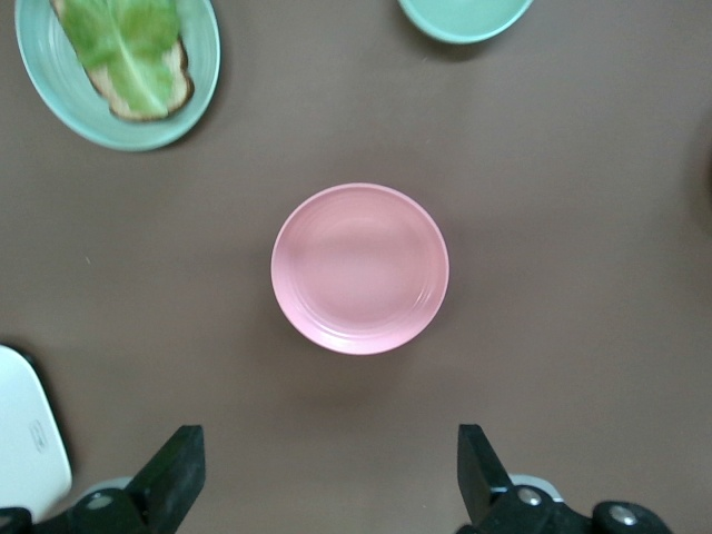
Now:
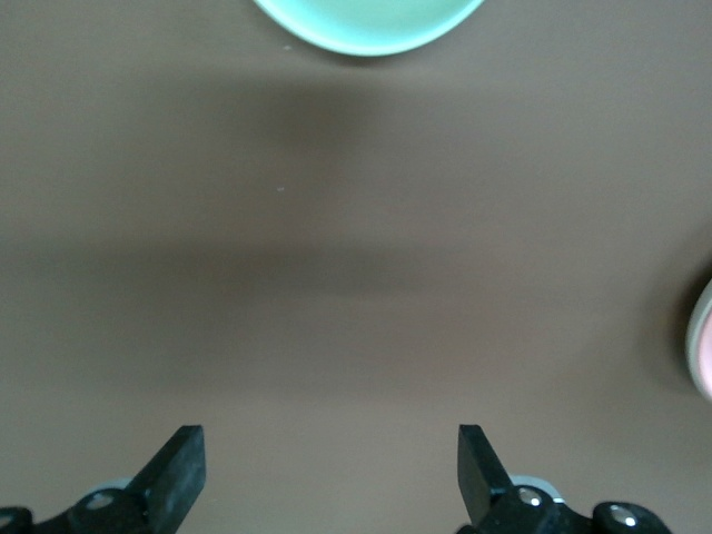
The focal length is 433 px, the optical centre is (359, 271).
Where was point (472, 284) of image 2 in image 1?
[557, 182]
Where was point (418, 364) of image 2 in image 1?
[532, 251]
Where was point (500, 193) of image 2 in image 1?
[561, 116]
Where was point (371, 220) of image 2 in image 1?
[483, 150]
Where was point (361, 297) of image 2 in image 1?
[485, 205]
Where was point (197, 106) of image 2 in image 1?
[377, 99]
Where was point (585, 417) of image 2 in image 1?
[670, 281]
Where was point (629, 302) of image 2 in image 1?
[672, 177]
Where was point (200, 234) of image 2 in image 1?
[381, 177]
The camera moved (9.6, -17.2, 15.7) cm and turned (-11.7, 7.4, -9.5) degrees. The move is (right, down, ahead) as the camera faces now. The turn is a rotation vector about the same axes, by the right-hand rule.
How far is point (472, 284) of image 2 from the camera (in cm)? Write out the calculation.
In image 1: (557, 182)
Lens distortion: small
With the camera's turn undone = (557, 182) rotated by (11.7, -7.4, 9.5) degrees = (521, 123)
Parallax in y = 123 − 284 = -161 px
Pixels from centre = 123 − 271 = -148 px
Depth = (focal length × move down − pixels from centre × move ahead) / parallax = (433 × (-17.2) − (-148) × 15.7) / (-161) = (-7447.6 − (-2323.6)) / (-161) = -5124 / (-161) = 31.8 cm
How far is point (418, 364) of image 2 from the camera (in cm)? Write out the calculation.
In image 1: (532, 251)
Lens distortion: small
With the camera's turn undone = (532, 251) rotated by (11.7, -7.4, 9.5) degrees = (481, 188)
Parallax in y = 188 − 364 = -176 px
Pixels from centre = 188 − 271 = -83 px
Depth = (focal length × move down − pixels from centre × move ahead) / parallax = (433 × (-17.2) − (-83) × 15.7) / (-176) = (-7447.6 − (-1303.1)) / (-176) = -6144.5 / (-176) = 34.9 cm
